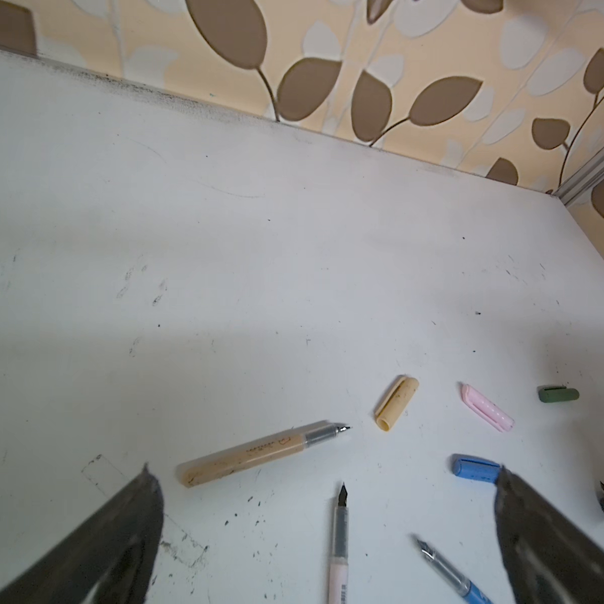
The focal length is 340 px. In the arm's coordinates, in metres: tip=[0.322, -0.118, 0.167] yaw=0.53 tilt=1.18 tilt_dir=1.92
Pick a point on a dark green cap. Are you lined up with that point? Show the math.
Dark green cap: pixel (557, 393)
Going straight down, the gripper lands at: (227, 549)
Error right in the picture ~ 0.343 m
Error up in the picture ~ 0.143 m
Picture right, in the arm's axes = (cos(yaw), sin(yaw)) = (cos(0.53), sin(0.53)) = (0.863, 0.506)
Picture up, in the arm's axes = (-sin(yaw), cos(yaw)) = (-0.506, 0.863)
Move = error right * picture right + error up * picture up = 0.343 * (0.863, 0.506) + 0.143 * (-0.506, 0.863) = (0.224, 0.297) m
New position = tip + move = (0.322, -0.118) + (0.224, 0.297) = (0.546, 0.179) m
Distance to move = sqrt(0.224**2 + 0.297**2) = 0.372 m
Lined up (within 0.02 m)? 0.372 >= 0.02, so no
